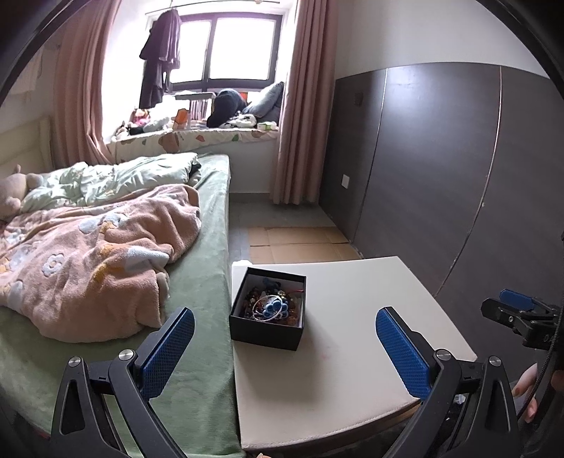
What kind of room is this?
It looks like a bedroom, with a bed beside a table and a window at the back.

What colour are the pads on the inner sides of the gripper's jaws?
The pads are blue.

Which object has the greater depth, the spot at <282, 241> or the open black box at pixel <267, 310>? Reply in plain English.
Depth comparison of the spot at <282, 241> and the open black box at pixel <267, 310>: the farther is the spot at <282, 241>.

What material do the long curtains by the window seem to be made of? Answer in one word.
Fabric

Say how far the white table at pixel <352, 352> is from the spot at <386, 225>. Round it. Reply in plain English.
Going straight from the white table at pixel <352, 352> to the spot at <386, 225> covers 3 ft.

